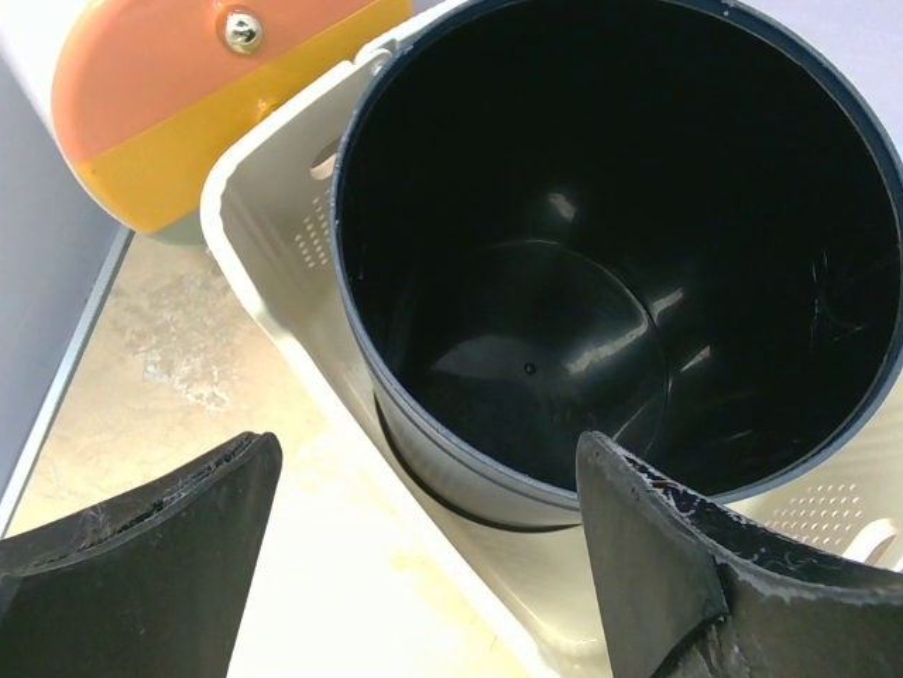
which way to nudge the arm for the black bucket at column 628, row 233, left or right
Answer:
right
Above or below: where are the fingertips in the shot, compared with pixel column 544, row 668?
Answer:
above
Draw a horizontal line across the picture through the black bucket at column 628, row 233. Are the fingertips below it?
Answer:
yes
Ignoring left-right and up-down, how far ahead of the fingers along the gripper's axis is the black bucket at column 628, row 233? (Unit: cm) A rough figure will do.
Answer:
approximately 26 centimeters
